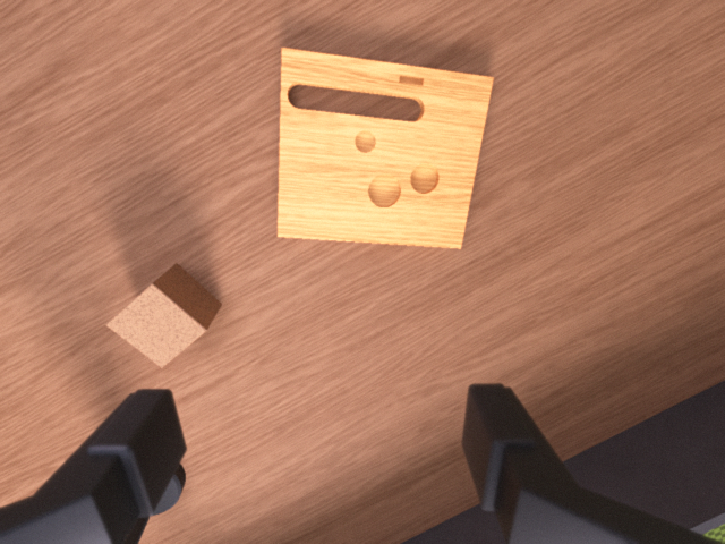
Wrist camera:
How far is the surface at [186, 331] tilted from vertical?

90°

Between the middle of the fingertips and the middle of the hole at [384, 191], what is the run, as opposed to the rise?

7.0cm

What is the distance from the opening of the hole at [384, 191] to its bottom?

0.7cm

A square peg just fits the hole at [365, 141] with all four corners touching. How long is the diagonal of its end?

2.0cm

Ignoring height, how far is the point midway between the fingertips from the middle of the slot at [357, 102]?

10.8cm

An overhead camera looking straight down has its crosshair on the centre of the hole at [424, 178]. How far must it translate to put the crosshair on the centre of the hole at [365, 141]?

6.9cm

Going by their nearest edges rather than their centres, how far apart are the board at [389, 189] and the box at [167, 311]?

9.8cm

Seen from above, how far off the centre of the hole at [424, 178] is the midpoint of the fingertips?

11.2cm

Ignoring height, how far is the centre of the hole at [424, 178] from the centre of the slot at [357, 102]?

9.5cm

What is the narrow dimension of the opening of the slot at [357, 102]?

2.1cm

